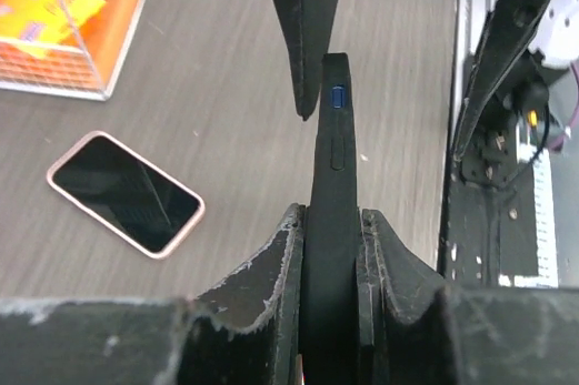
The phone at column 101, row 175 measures 75 mm across.
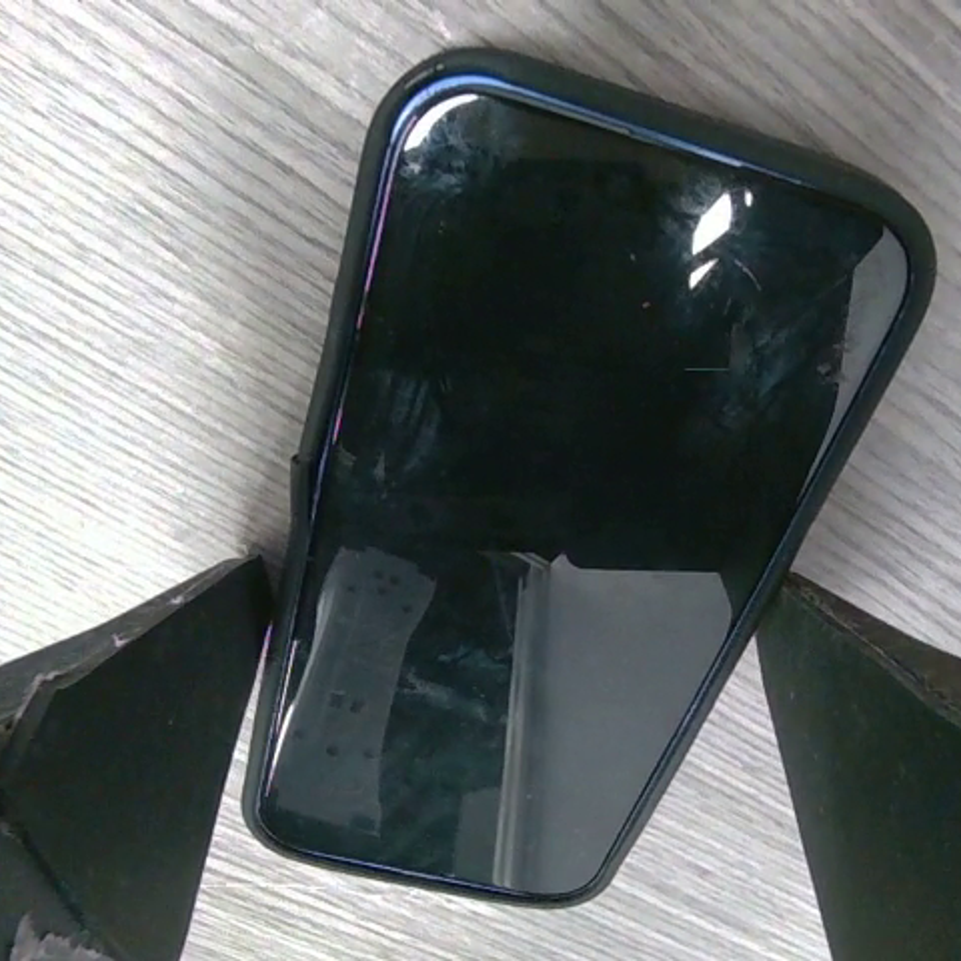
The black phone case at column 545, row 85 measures 75 mm across.
